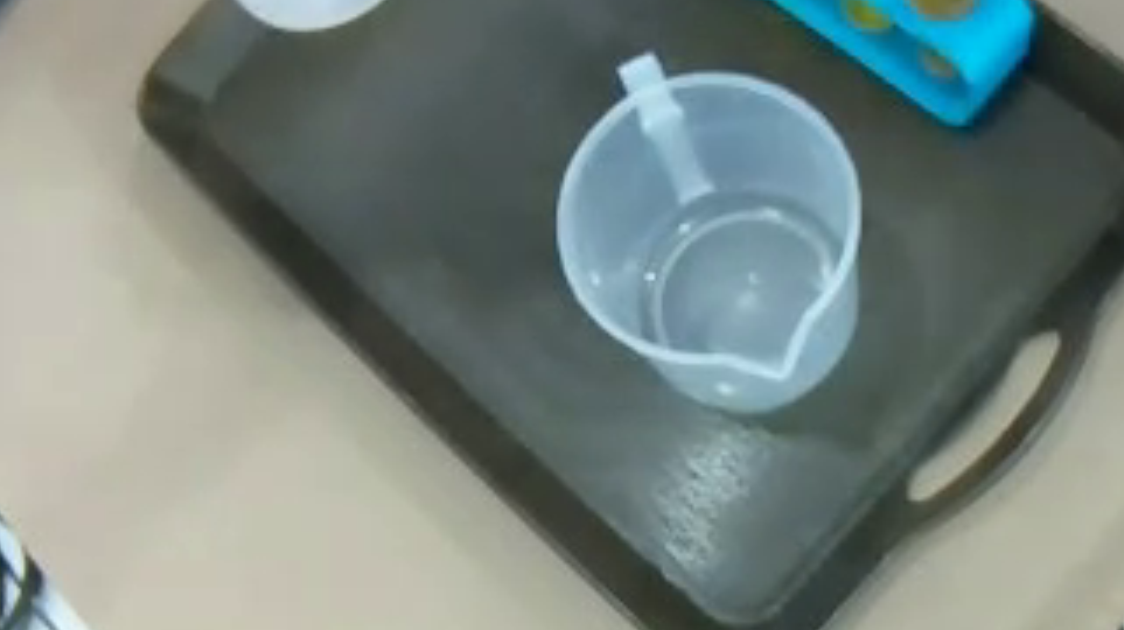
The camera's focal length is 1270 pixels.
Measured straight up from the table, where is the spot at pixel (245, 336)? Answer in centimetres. Its height is 0.0cm.
